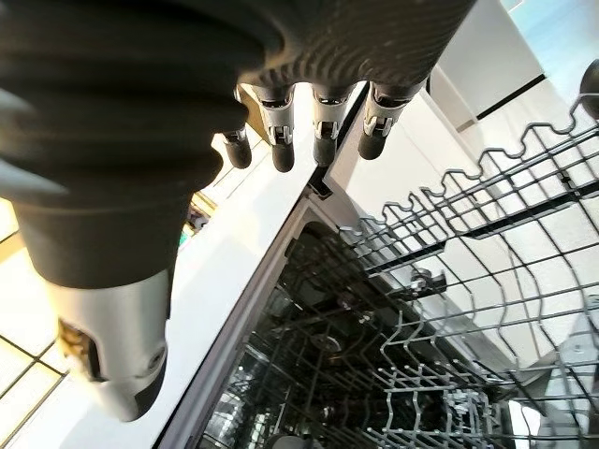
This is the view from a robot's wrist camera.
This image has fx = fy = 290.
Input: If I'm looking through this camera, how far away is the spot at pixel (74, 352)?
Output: About 6.2 cm
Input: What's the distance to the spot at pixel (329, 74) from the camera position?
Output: About 8.3 cm
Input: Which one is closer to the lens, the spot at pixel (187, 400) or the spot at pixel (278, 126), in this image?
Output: The spot at pixel (278, 126)
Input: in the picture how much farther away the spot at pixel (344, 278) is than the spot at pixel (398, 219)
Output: About 11.7 cm
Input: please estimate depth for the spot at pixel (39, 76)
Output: About 3.9 cm
